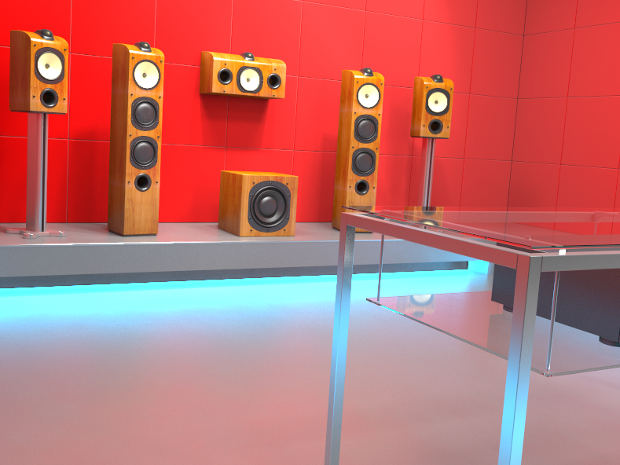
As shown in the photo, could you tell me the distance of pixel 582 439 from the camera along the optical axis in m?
2.10

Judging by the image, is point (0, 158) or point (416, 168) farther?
point (416, 168)

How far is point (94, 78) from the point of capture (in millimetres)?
4074

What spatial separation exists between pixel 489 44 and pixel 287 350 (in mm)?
3639

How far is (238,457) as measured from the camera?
182 centimetres

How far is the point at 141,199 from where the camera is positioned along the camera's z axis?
3.76 meters

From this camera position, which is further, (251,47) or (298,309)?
(251,47)

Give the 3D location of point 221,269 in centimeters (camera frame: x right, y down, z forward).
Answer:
(-51, 22, 400)

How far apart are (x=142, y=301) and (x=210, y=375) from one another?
3.56ft

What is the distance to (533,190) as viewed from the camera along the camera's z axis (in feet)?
18.2

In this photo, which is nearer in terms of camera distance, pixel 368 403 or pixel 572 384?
pixel 368 403

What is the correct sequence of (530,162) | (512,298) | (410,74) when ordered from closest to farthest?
1. (512,298)
2. (410,74)
3. (530,162)

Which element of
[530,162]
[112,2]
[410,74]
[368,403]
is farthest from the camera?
[530,162]

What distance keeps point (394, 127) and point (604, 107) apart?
4.79 feet

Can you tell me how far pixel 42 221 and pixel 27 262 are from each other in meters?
0.36

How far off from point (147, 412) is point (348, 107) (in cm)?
281

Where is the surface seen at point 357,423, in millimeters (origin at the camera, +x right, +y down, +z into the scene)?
(142, 568, 2092)

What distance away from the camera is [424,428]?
209cm

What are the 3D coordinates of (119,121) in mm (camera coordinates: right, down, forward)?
(-1036, -603, 3730)

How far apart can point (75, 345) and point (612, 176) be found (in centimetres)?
385

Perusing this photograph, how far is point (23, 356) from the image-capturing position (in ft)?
8.07

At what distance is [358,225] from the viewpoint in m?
1.48

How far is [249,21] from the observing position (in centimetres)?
449
